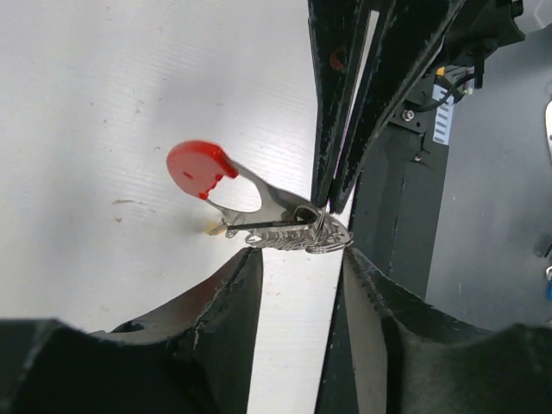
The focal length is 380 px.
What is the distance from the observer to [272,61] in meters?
0.387

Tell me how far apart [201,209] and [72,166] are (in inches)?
4.42

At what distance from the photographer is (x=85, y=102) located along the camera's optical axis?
0.327 metres

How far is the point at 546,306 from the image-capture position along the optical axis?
563 mm

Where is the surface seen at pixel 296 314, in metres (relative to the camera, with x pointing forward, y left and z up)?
(0.402, -0.022, -0.115)

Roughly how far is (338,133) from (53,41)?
307 mm

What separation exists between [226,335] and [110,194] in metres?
0.285

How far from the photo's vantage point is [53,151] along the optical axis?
31.9 centimetres

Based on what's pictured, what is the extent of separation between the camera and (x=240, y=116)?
0.375 meters

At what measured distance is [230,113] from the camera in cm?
37.2

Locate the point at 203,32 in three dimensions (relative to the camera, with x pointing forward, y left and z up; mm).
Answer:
(362, 69, 166)

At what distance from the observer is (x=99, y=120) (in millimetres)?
331

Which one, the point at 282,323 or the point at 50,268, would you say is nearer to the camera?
the point at 50,268

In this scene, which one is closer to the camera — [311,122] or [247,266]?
[247,266]

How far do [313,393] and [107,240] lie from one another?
0.884ft

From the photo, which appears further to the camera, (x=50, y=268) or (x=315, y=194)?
(x=50, y=268)

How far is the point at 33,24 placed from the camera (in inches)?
12.35
